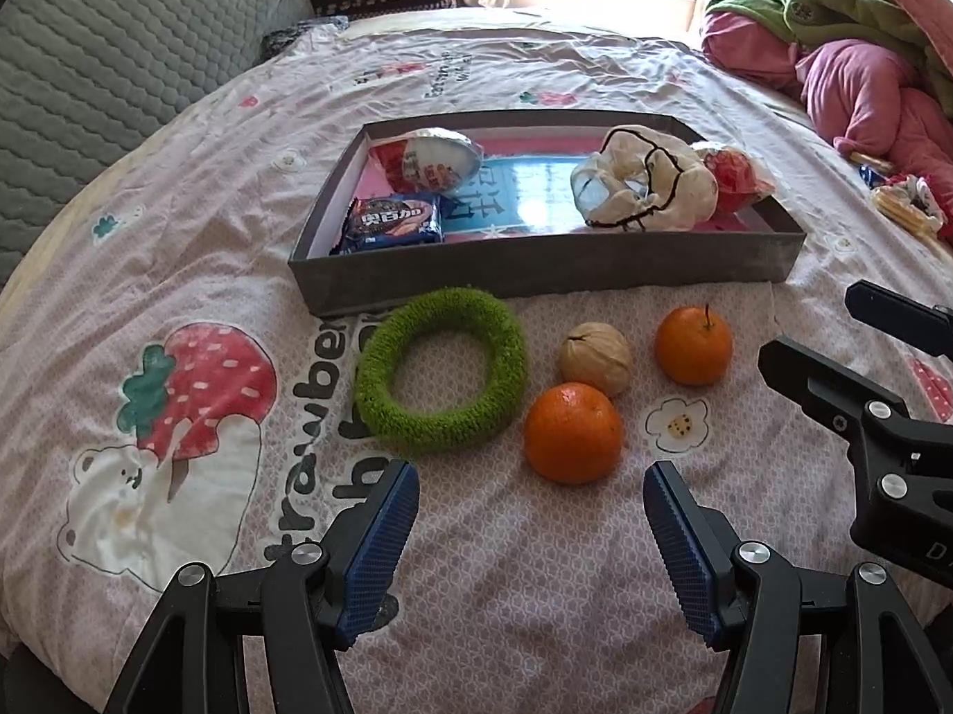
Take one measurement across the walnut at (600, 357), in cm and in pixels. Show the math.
Actual size ≈ 3.2 cm
Opposite edges: (561, 344), (631, 368)
Size in pixels = √((631 - 561)² + (368 - 344)²) = 74 px
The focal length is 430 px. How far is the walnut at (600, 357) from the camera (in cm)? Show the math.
Depth = focal length · actual size / size in pixels = 430 · 3.2 / 74 = 18.6 cm
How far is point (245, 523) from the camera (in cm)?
13.3
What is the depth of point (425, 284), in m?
0.210
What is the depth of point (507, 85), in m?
0.489
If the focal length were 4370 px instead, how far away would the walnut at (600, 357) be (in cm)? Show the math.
Depth = focal length · actual size / size in pixels = 4370 · 3.2 / 74 = 189.0 cm
